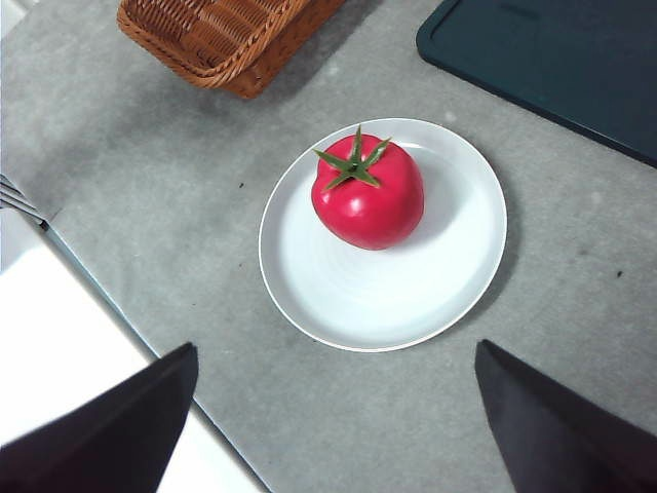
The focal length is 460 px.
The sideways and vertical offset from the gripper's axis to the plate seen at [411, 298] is 53 mm to the right and 82 mm down.
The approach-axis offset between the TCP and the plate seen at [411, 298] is 189 mm.
